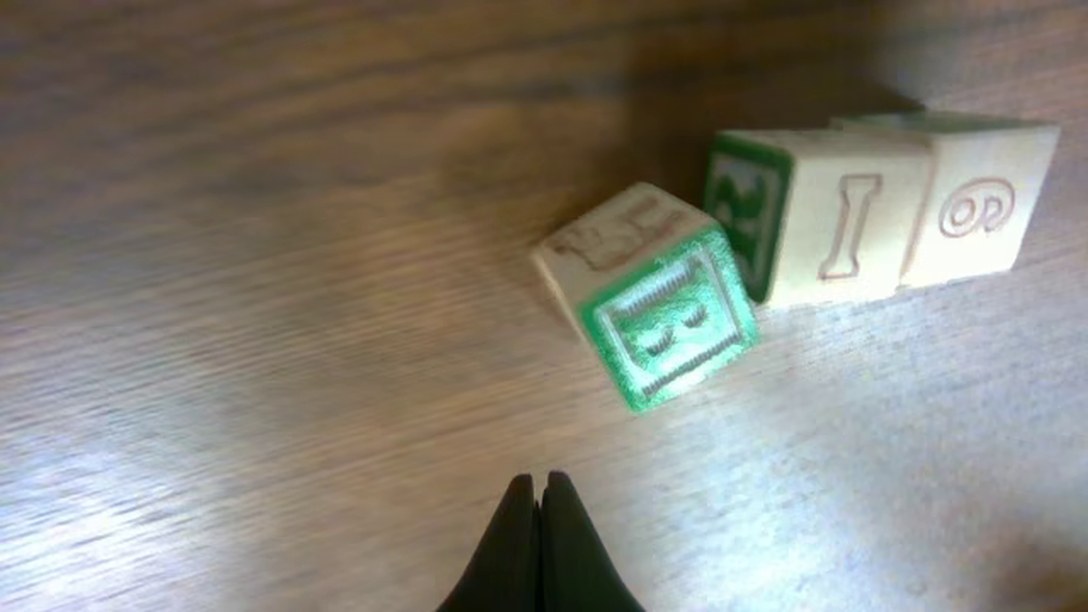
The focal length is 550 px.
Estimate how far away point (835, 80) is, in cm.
12.3
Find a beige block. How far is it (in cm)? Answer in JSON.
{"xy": [813, 192], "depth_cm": 9.8}
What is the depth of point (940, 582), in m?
0.229
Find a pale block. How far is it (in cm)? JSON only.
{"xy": [636, 264], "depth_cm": 9.8}
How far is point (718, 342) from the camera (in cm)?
10.6
